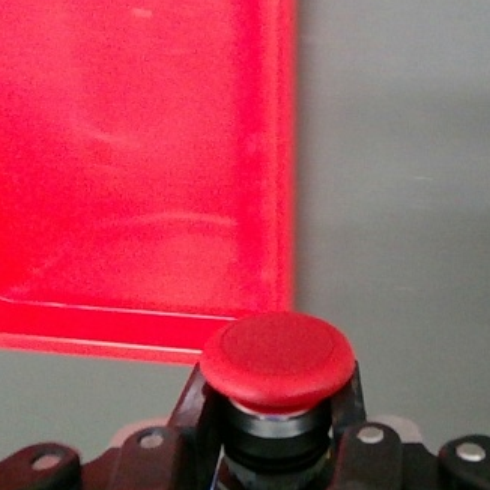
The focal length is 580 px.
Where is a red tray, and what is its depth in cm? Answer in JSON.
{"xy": [83, 86], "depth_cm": 38.6}
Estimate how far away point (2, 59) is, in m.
0.384
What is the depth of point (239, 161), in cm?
39.4
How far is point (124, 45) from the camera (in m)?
0.373
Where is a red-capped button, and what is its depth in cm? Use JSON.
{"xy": [275, 364], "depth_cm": 13.7}
